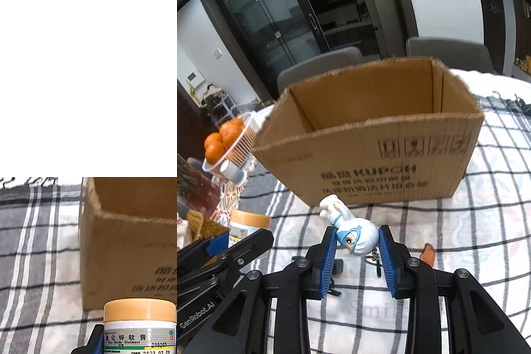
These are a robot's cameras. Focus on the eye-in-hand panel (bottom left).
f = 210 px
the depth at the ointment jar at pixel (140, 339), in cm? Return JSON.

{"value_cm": 8.7}

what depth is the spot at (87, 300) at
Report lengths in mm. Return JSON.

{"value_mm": 234}

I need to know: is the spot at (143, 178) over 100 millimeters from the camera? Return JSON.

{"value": true}

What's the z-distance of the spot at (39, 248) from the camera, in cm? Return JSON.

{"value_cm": 31.6}

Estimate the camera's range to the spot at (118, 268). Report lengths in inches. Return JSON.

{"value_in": 7.3}

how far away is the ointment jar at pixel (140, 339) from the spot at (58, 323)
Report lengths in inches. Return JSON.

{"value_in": 6.9}

